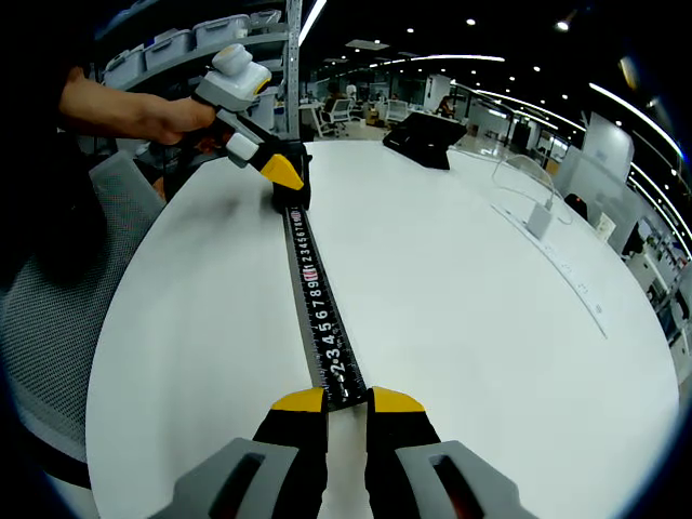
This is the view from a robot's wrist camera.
Comparing the spot at [353, 343] and the spot at [323, 202], the smaller distance from the camera belongs to the spot at [353, 343].
The spot at [454, 227] lies at a distance from the blade at [317, 303] of about 8 inches.
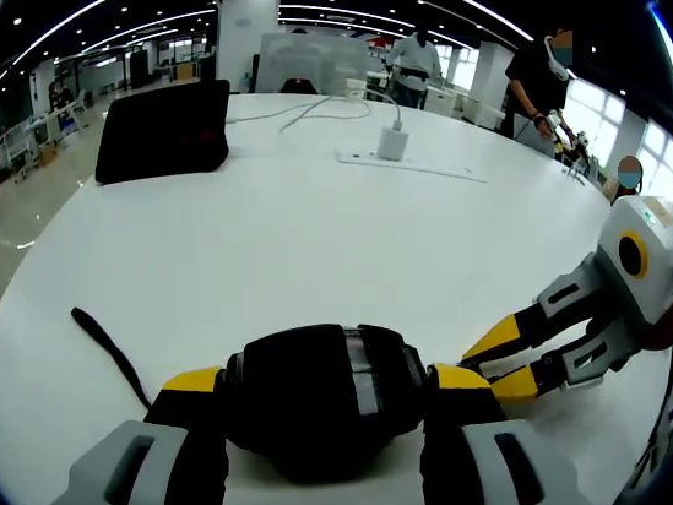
Comparing the spot at [433, 99] and the spot at [419, 93], the smaller distance from the camera belongs to the spot at [419, 93].
The spot at [484, 337] lies at a distance from the spot at [419, 93] of about 123 inches.
